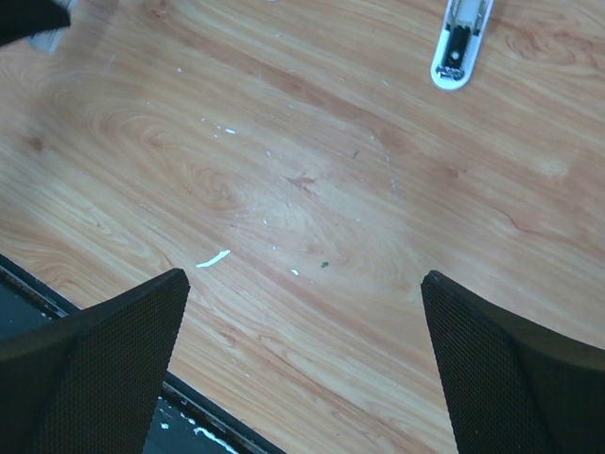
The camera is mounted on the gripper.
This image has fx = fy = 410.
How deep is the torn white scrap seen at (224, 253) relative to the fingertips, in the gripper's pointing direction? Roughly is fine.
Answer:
12 cm ahead.
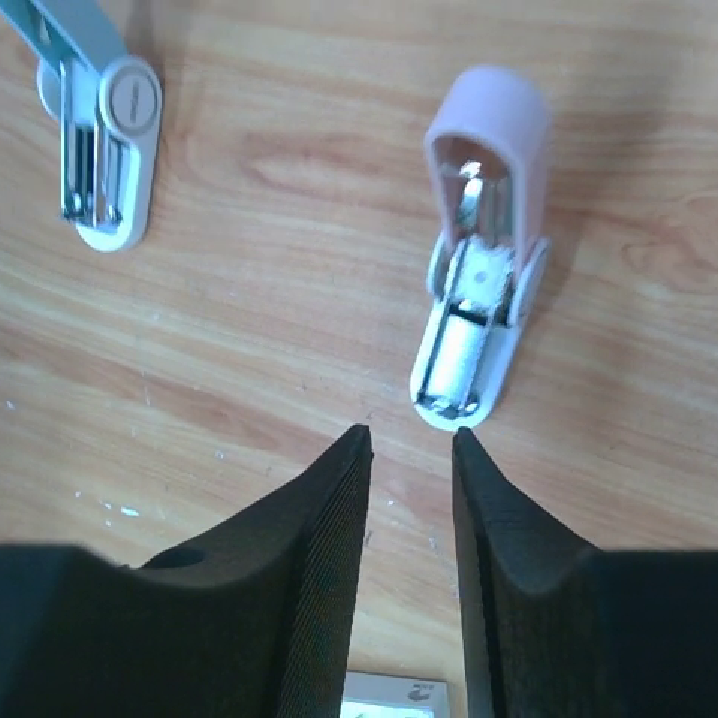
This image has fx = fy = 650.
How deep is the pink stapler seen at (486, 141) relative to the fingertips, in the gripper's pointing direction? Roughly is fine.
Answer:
3 cm ahead.
